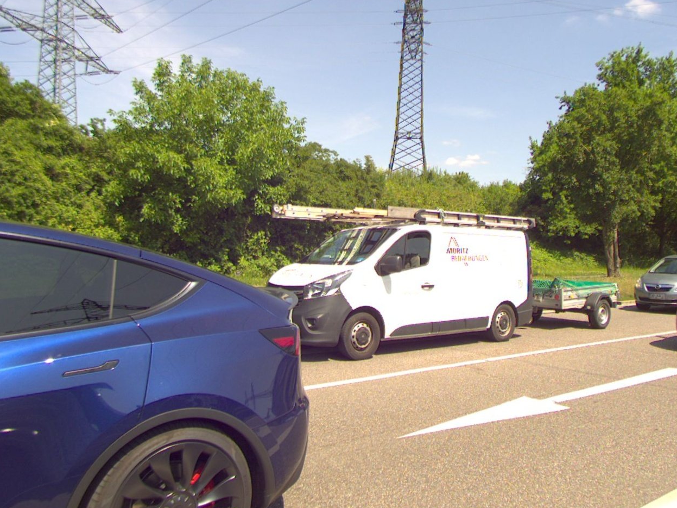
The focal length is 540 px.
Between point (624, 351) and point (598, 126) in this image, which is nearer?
point (624, 351)

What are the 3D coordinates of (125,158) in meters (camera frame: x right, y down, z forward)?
(-7.63, -3.26, 19.14)

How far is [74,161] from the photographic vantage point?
20735 mm

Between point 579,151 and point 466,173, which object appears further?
point 466,173

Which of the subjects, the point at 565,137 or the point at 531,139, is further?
the point at 531,139

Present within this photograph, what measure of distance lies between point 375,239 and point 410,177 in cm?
2759

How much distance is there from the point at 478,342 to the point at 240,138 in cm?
1409

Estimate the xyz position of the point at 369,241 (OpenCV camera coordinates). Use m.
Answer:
(0.52, -0.20, 8.86)

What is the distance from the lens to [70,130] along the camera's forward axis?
20.9 metres

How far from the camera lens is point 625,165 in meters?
23.9

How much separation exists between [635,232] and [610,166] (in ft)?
82.9

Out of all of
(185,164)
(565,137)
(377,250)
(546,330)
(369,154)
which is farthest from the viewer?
(369,154)

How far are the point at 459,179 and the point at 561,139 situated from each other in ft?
65.0

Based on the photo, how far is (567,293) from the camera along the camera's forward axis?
10810 mm

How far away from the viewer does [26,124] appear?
19625 mm

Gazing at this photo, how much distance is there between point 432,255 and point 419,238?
0.63 metres

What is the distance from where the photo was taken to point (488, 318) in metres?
8.96

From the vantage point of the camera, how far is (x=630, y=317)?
42.6ft

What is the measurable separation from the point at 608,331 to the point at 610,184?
12.4 metres

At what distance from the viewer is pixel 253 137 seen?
59.5ft

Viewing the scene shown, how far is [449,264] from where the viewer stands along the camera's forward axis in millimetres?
8499

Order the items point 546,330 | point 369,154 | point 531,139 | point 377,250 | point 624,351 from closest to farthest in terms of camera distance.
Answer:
point 377,250 → point 624,351 → point 546,330 → point 369,154 → point 531,139

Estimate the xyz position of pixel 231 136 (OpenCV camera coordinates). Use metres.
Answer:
(-3.98, -4.19, 19.95)
